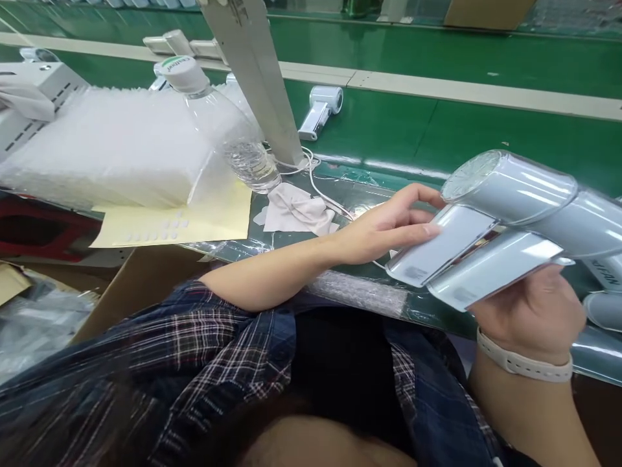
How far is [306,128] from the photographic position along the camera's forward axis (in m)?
0.399

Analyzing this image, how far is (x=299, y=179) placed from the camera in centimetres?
38.3

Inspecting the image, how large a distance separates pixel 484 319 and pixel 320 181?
33.9 cm

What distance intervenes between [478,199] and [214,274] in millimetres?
303

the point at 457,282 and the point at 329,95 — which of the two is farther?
the point at 329,95

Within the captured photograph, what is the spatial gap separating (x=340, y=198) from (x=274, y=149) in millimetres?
156

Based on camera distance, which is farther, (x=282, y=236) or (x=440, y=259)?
(x=282, y=236)

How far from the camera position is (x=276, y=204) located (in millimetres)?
354

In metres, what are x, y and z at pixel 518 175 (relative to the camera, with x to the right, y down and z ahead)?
(0.139, -0.051, 0.125)

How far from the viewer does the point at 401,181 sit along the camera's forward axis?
0.354 metres

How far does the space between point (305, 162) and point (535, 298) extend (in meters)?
0.394

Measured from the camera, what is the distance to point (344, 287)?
11.42 inches

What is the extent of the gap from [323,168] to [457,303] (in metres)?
0.342

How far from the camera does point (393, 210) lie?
0.573ft

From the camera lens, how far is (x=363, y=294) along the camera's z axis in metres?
0.283

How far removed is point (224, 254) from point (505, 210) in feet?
1.172

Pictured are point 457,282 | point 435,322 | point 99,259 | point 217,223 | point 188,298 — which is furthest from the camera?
point 99,259

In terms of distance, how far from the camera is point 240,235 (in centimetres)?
35.1

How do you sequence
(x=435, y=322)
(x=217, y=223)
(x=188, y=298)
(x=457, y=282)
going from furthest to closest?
(x=217, y=223) > (x=435, y=322) > (x=188, y=298) > (x=457, y=282)

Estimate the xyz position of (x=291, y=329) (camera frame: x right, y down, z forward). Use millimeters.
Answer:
(-21, 133, 218)

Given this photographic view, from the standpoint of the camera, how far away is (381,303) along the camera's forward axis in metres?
0.278

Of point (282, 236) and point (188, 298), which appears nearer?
point (188, 298)

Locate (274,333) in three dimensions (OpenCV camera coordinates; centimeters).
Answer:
(-3.7, 13.4, 21.2)
